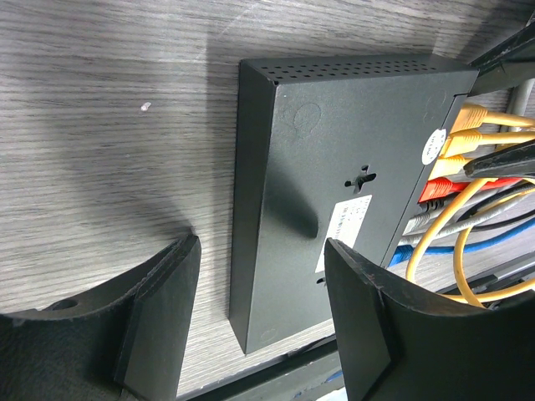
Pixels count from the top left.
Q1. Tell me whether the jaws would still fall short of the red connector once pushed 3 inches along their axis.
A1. No

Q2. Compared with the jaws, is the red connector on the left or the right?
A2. right

